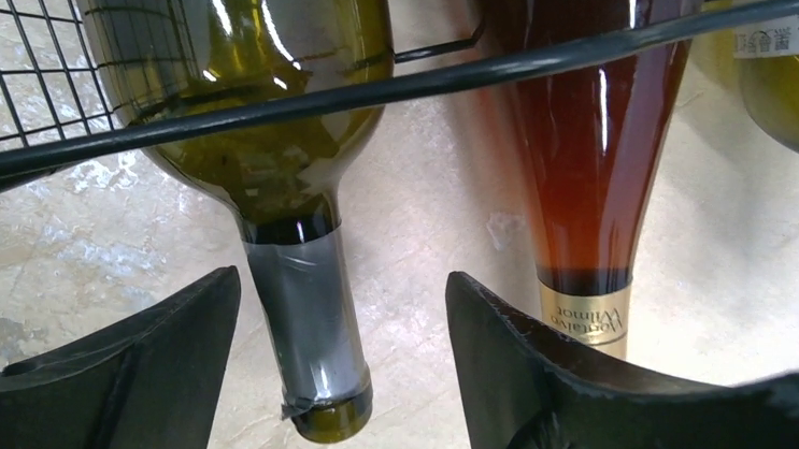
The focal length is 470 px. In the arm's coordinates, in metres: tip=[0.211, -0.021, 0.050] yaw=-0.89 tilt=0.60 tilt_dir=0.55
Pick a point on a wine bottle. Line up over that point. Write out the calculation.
Wine bottle: at (230, 24)
Going straight down, the gripper lands at: (342, 279)
Gap right in the image: about -0.025 m
Gap up in the image: about 0.073 m
Image right, in the arm's axes = (cos(yaw), sin(yaw)) = (cos(-0.89), sin(-0.89)) = (0.629, -0.777)
Image up, in the arm's axes = (-sin(yaw), cos(yaw)) = (0.777, 0.629)
Move = gap right * image right + gap up * image up = -0.025 * (0.629, -0.777) + 0.073 * (0.777, 0.629) = (0.041, 0.065) m
Target = tip + move = (0.211, -0.021) + (0.041, 0.065) = (0.252, 0.044) m
Distance to move = sqrt(0.041^2 + 0.065^2) = 0.077 m
Lined up before moving (within 0.02 m)? 0.077 >= 0.02, so no
